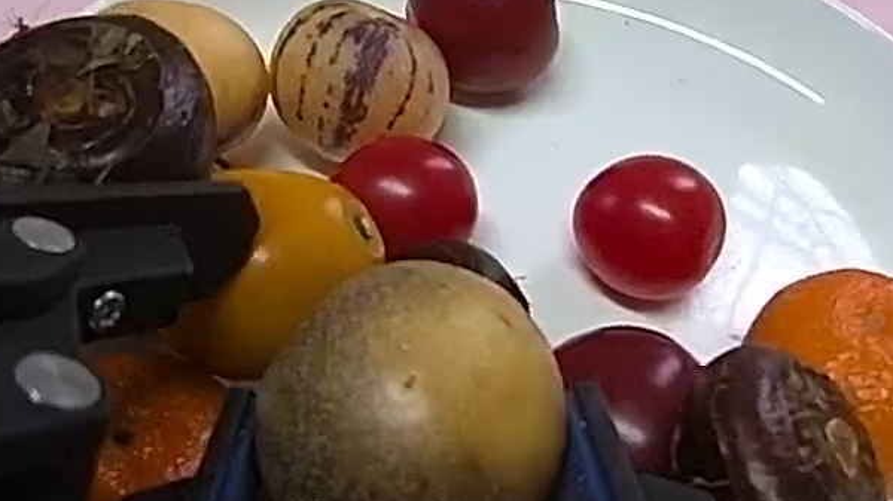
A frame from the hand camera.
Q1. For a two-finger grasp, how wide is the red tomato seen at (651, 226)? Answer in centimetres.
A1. Just about 3.1 cm.

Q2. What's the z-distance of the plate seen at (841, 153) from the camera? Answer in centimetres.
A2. 21.9 cm, roughly.

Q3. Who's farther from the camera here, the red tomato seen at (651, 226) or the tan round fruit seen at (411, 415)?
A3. Farther: the red tomato

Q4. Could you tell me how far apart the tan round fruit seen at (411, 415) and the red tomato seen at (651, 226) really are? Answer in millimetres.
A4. It comes to 97 mm.

